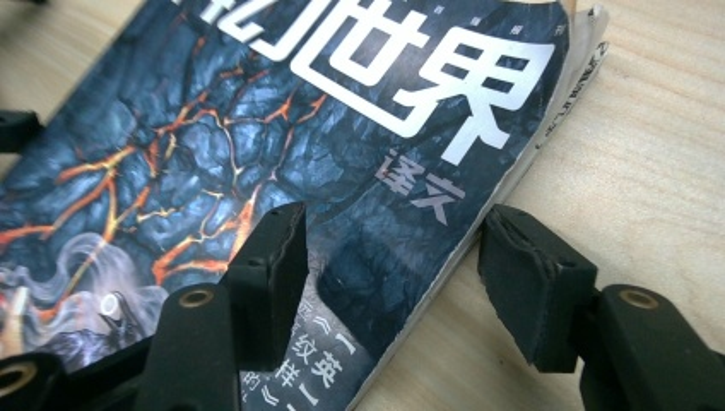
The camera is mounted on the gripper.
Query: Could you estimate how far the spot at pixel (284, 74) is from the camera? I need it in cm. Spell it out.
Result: Fourteen centimetres
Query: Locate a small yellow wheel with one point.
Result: Not in this picture
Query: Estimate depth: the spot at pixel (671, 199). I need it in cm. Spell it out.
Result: Ten centimetres
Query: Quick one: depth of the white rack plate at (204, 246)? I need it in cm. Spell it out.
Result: No white rack plate in this image
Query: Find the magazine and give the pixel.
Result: (282, 129)
